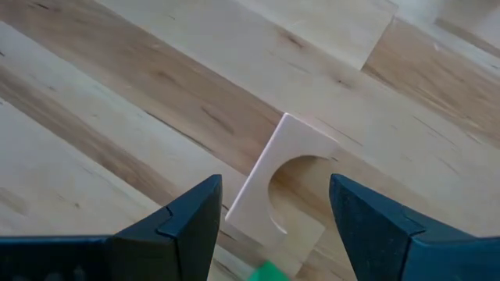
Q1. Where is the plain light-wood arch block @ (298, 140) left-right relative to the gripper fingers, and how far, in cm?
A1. right by 1.4

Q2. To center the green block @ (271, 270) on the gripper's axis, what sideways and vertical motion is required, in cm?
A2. left by 0.1, down by 6.6

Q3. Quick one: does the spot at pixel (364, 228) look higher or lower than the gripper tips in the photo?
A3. lower

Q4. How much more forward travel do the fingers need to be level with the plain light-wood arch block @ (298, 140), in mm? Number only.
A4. 44

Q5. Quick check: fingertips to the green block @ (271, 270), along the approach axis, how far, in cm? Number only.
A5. 1.5

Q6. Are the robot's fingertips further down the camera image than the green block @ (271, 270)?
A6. no

